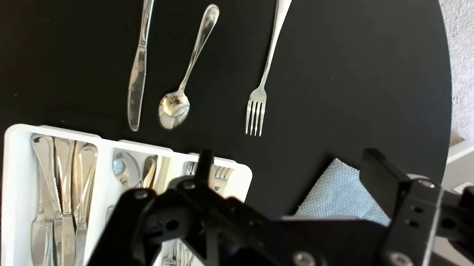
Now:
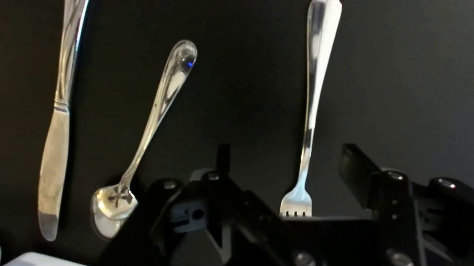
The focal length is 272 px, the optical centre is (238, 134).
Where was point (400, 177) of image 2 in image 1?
on the gripper
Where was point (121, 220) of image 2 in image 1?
[177, 116]
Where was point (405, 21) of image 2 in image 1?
out of view
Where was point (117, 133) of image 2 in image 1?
[174, 62]
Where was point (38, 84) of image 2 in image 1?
[127, 33]
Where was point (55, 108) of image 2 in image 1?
[139, 47]
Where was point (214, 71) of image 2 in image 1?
[229, 23]
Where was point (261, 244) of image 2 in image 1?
on the gripper
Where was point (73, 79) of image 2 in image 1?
[149, 29]
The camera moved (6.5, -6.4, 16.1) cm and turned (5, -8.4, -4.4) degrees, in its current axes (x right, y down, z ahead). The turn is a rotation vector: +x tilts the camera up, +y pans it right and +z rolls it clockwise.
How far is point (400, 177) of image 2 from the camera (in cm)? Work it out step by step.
Same point in image 1: it moves with the camera, so can't triangulate
Depth ≈ 12.0 cm
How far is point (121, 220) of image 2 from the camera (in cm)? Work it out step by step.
Same point in image 1: (177, 116)
Lens distortion: small
With the camera's turn undone = (177, 116) rotated by (-5, 8.4, 4.4) degrees = (219, 137)
Parallax in x = 219 − 121 = 98 px
Pixels from centre = 219 − 238 = -19 px
Depth = (focal length × move right − pixels from centre × move ahead) ÷ parallax = (272 × 6.5 − (-19) × 16.1) ÷ 98 = (1768 − (-305.9)) ÷ 98 = 2073.9 ÷ 98 = 21.2 cm
